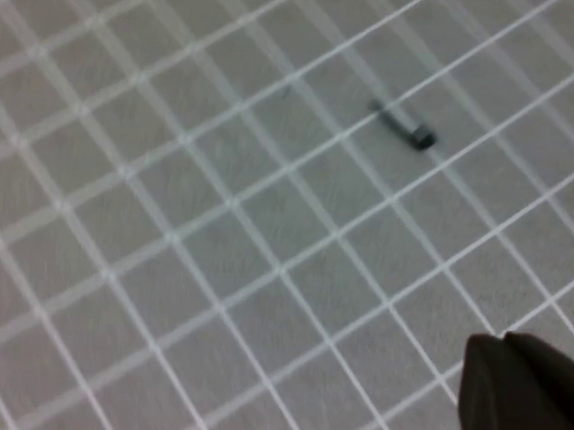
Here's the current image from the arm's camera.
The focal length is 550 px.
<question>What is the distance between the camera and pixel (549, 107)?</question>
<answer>32.9 centimetres.</answer>
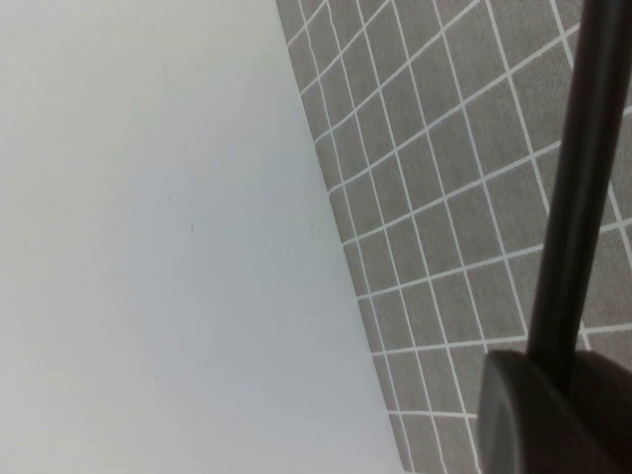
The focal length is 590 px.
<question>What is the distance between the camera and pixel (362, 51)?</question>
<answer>51.6 centimetres.</answer>
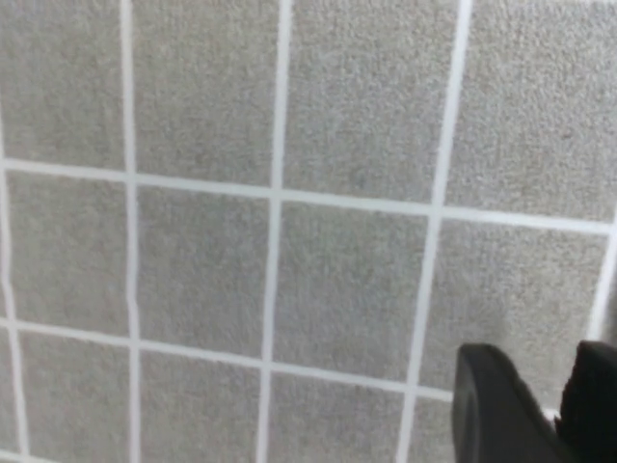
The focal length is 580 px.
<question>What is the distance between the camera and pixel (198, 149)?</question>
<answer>15.3 centimetres.</answer>
